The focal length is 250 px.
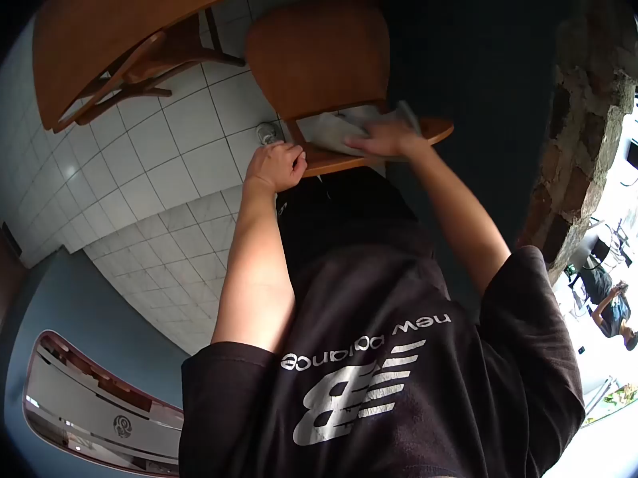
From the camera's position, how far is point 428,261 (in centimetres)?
47.4

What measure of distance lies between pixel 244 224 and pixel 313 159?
237 mm

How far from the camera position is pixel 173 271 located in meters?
1.95

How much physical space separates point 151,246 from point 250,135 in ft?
4.54

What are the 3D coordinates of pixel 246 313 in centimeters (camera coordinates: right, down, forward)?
(-7.2, 7.3, 22.6)

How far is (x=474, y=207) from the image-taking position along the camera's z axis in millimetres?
308

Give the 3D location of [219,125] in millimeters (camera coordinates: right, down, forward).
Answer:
(-503, -562, 1059)

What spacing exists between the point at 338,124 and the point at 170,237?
69.30 inches

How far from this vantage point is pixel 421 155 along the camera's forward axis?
1.194 feet

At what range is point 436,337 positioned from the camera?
0.20 m

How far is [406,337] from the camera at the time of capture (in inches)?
8.09

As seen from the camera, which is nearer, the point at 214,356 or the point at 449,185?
the point at 214,356

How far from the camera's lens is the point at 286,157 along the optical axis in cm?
43.0

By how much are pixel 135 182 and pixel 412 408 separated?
165.2 centimetres

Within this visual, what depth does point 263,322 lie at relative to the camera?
22.6cm

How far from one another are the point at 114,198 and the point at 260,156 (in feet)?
5.01

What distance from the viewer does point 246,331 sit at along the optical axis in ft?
0.71

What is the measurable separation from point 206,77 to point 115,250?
6.002ft

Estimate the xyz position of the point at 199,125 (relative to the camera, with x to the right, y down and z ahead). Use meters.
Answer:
(-0.612, -0.572, 1.043)
